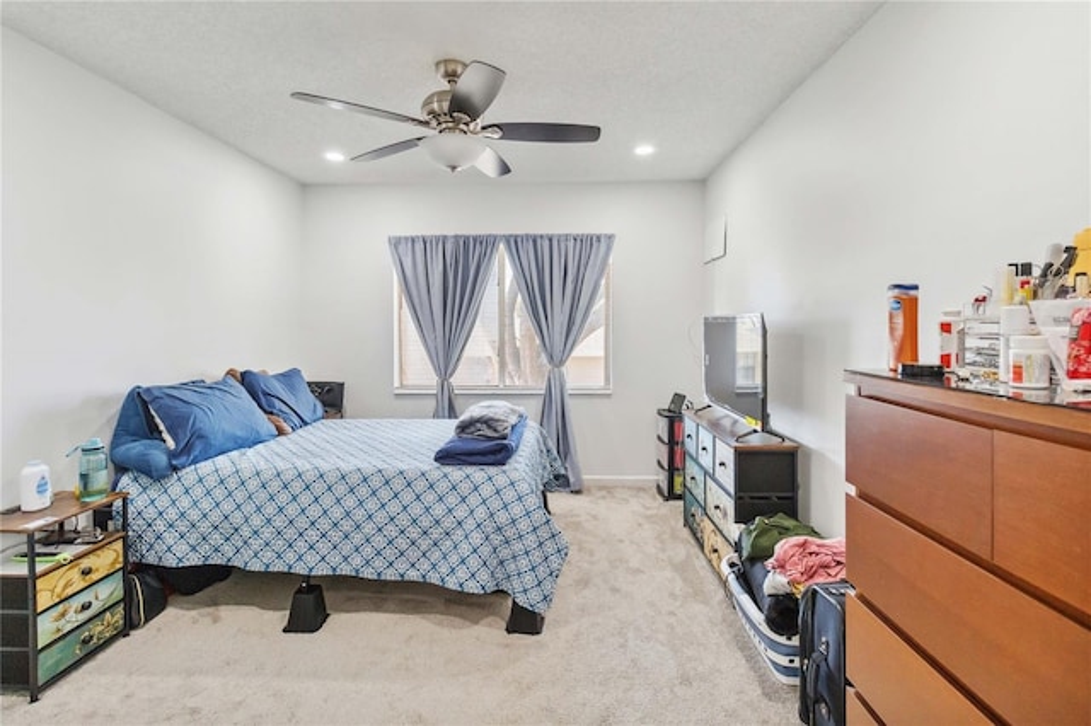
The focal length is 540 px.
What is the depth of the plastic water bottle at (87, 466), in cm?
244.5
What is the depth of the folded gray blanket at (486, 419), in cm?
286.3
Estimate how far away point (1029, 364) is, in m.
0.954
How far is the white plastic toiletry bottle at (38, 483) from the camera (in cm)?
226.8
